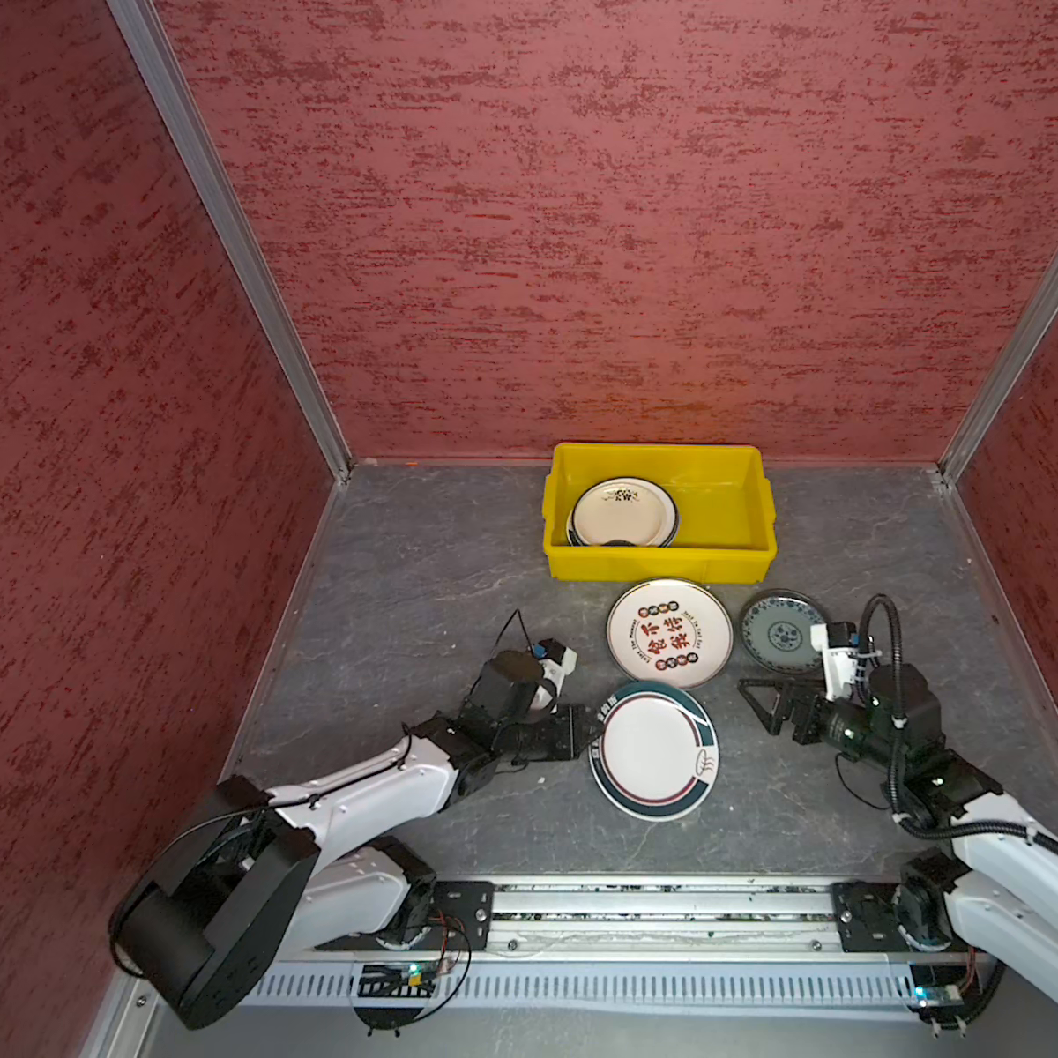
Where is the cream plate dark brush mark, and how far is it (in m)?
(610, 510), 1.112 m
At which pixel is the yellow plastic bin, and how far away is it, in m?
(726, 510), 1.150 m
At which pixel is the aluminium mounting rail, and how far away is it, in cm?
(503, 947), 73.4 cm
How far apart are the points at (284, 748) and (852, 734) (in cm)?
74.5
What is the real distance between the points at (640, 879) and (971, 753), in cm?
49.2
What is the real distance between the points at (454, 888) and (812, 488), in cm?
88.7
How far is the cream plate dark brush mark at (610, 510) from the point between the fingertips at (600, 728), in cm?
39.2
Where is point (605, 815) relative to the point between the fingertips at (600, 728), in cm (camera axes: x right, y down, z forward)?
0.7, 10.5, -2.7
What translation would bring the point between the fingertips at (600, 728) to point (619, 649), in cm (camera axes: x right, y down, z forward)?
2.5, -8.3, 11.8
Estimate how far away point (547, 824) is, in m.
0.826
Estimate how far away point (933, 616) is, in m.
1.042
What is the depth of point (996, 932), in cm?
59.1
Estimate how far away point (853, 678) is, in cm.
75.4
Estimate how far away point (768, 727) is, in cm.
73.9
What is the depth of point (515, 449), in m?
1.265
